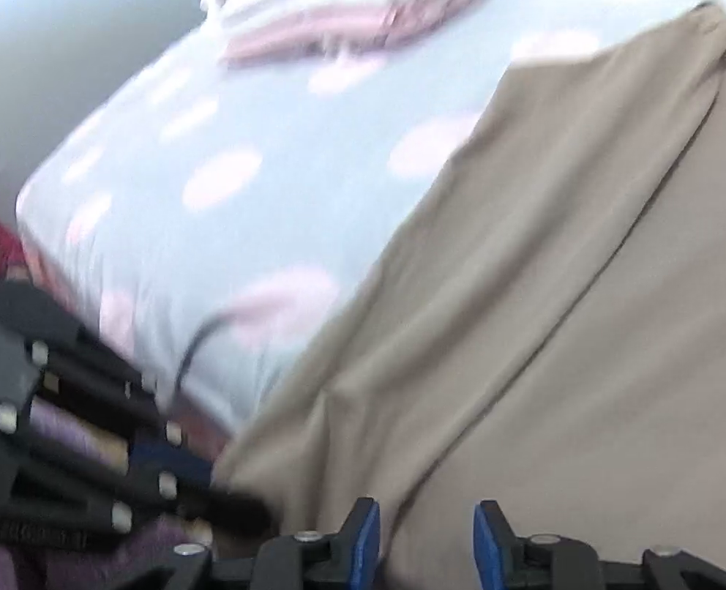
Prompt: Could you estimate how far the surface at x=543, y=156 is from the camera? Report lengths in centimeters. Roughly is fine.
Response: Roughly 30 cm.

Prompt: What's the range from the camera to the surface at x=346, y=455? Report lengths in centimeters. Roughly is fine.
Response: I'd say 22 cm.

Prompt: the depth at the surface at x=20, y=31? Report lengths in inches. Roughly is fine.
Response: It's 49 in away.

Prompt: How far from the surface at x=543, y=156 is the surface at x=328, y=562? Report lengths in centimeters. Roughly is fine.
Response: Estimated: 27 cm.

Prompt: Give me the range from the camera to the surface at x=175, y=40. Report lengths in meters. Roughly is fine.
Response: About 1.60 m from the camera.

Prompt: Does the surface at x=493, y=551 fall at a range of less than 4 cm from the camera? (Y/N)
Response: N

